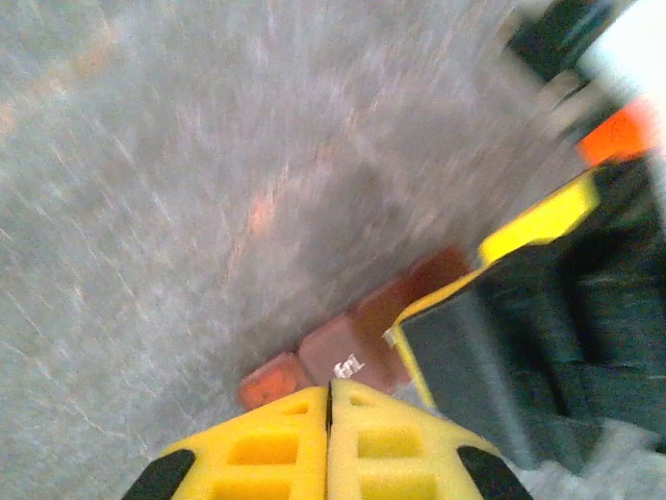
- more distant of the point at (143, 356) / the point at (395, 161): The point at (395, 161)
- estimated depth of the point at (35, 157): 16.7 centimetres
- the point at (485, 330) depth value: 10.8 centimetres
